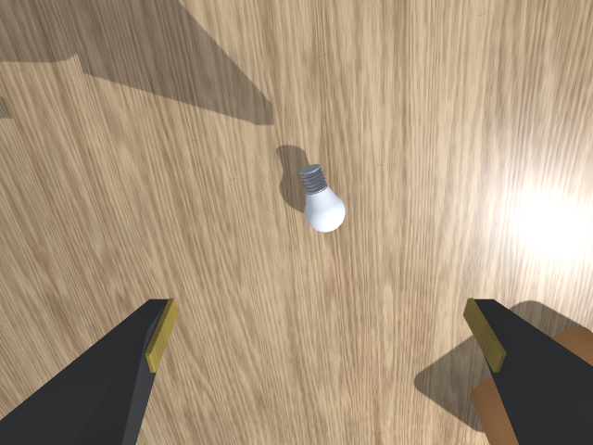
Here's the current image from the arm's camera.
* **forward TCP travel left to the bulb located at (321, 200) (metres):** 0.072
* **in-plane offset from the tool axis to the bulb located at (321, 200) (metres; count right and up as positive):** 0.004, 0.006
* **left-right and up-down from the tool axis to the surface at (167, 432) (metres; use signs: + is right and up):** -0.114, -0.208
